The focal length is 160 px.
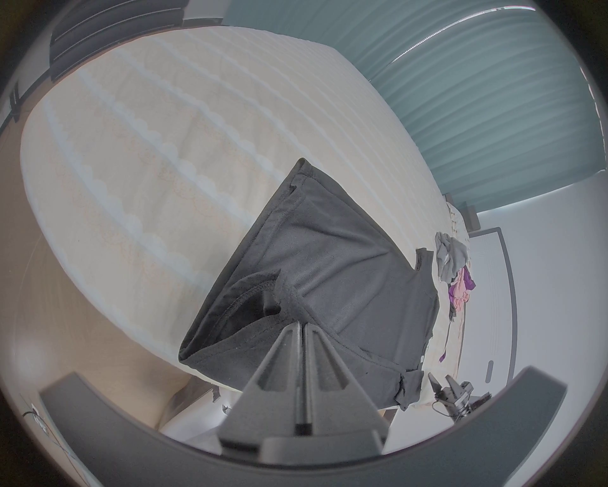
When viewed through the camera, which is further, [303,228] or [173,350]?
[303,228]

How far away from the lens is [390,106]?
1045mm

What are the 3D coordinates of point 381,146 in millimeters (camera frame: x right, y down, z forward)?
(247, -310, 445)

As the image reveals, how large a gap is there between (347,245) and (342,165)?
15.8 cm

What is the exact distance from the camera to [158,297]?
11.0 cm

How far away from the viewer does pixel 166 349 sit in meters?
0.105

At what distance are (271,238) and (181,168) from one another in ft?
0.407

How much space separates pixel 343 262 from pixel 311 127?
0.245 metres

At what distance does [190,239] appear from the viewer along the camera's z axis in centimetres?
13.5

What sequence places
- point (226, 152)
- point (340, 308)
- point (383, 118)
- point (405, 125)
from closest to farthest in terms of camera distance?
point (226, 152) → point (340, 308) → point (383, 118) → point (405, 125)

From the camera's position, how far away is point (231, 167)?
169mm

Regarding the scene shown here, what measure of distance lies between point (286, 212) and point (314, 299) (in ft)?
0.359

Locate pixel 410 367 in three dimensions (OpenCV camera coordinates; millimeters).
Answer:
(272, 314, 308)

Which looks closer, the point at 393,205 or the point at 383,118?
the point at 393,205

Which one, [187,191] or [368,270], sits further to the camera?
[368,270]

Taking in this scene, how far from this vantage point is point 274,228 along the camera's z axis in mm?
180

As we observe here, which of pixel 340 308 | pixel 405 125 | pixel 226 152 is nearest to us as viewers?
pixel 226 152

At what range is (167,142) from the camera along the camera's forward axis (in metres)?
0.127

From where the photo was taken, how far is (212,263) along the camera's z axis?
14.3 centimetres

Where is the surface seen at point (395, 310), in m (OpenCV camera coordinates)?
(0.192, 0.138, 0.299)

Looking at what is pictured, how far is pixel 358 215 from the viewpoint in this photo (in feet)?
0.867

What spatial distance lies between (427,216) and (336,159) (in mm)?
557

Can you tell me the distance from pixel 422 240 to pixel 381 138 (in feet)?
1.233
